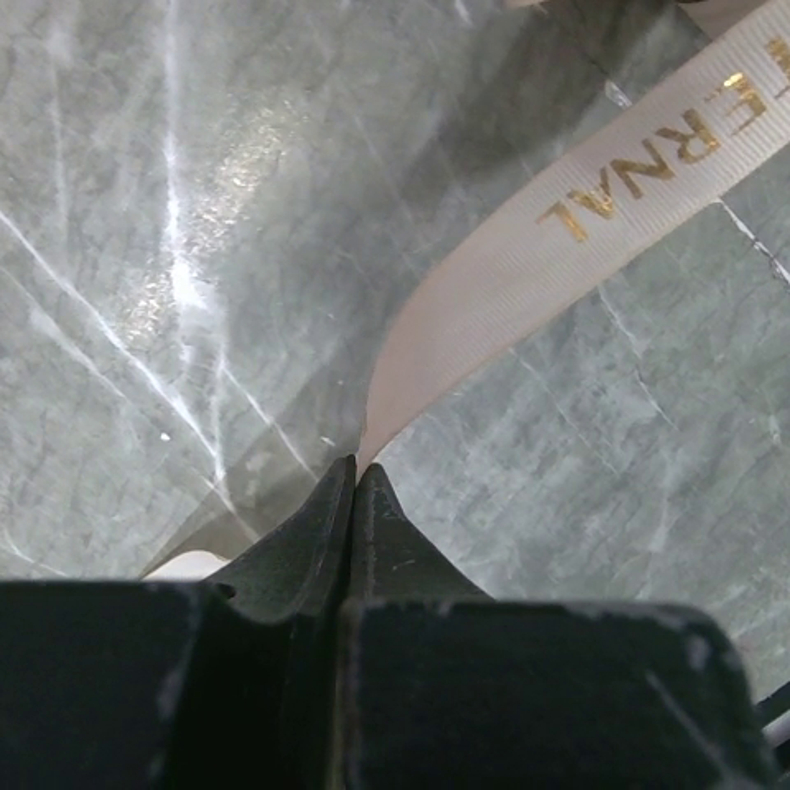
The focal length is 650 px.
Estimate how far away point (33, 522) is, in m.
0.210
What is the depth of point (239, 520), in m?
0.211
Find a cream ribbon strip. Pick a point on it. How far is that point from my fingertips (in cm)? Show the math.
Where the fingertips would meet: at (360, 475), depth ≈ 14.9 cm
Cream ribbon strip: at (780, 66), depth ≈ 11.0 cm
Forward = object depth − fingertip depth = 11.0 − 14.9 = -3.9 cm
Right of the fingertips ≈ 7.4 cm
Down from the fingertips ≈ -7.5 cm
Total distance = √(forward² + right² + down²) = √((-3.9)² + 7.4² + (-7.5)²) = 11.2 cm
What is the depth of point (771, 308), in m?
0.186
